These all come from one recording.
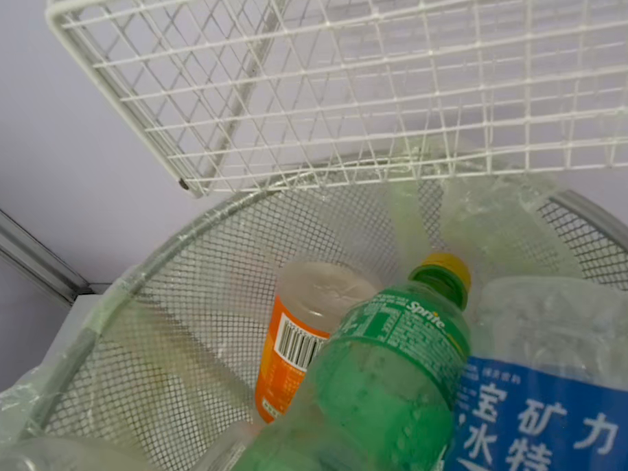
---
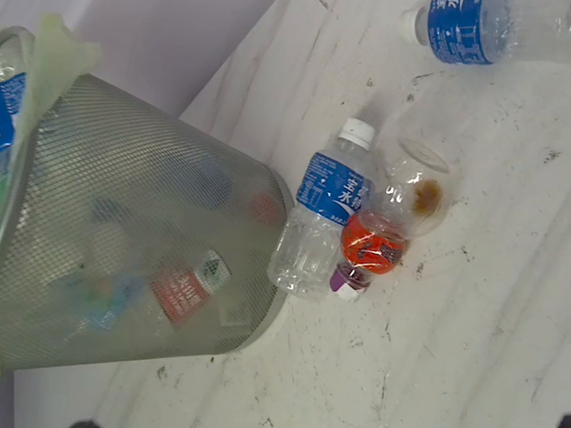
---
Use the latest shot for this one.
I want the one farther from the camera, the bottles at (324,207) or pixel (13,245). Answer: The bottles at (324,207) is farther.
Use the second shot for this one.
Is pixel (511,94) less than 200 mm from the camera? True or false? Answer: false
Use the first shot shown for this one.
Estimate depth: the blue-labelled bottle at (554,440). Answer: Estimated at 122 mm.
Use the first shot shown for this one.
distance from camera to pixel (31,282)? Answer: I'd say 687 mm.
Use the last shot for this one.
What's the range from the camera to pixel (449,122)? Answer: Its depth is about 417 mm.
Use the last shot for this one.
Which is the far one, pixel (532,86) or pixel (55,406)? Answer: Farther: pixel (55,406)
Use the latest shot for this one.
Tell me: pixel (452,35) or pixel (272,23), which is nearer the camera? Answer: Pixel (452,35), I think.
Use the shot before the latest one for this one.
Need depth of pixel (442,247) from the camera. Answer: Estimated at 208 mm.
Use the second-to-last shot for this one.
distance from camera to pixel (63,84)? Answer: 439 mm, roughly.
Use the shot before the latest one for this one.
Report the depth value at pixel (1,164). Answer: The camera is 556 mm from pixel (1,164).
